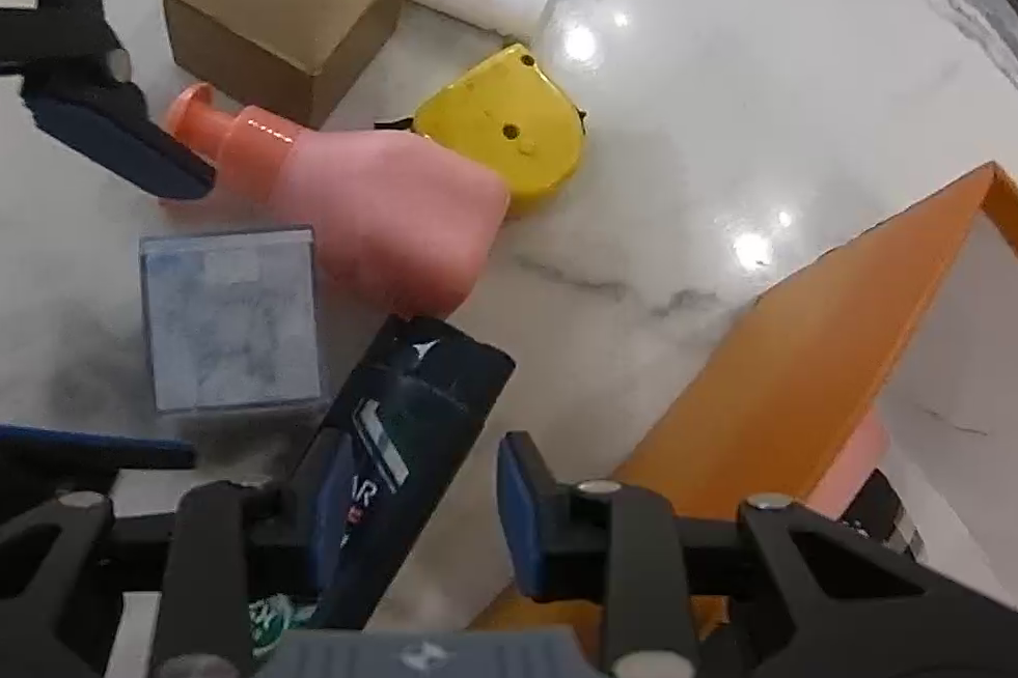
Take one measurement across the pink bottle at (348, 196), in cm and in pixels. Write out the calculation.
Real size ≈ 10.2 cm
Edges: (167, 111), (485, 261)
Size in pixels = √((485 - 167)² + (261 - 111)²) = 352 px
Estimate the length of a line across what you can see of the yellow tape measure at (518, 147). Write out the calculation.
Real size ≈ 4.9 cm
Edges: (460, 77), (555, 191)
Size in pixels = √((555 - 460)² + (191 - 77)²) = 148 px
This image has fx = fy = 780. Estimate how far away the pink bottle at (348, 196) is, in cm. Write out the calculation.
Distance from the camera = focal length × real size / size in pixels = 780 × 10.2 / 352 = 22.6 cm
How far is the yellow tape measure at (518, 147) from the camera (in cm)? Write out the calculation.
Distance from the camera = focal length × real size / size in pixels = 780 × 4.9 / 148 = 25.8 cm
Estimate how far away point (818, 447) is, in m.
0.133
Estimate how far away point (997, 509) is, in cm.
23.0
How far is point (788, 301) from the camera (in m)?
0.229
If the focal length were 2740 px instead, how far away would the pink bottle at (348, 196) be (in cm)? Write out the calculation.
Distance from the camera = focal length × real size / size in pixels = 2740 × 10.2 / 352 = 79.4 cm
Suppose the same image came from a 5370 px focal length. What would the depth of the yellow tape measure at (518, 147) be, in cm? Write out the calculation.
Distance from the camera = focal length × real size / size in pixels = 5370 × 4.9 / 148 = 177.8 cm
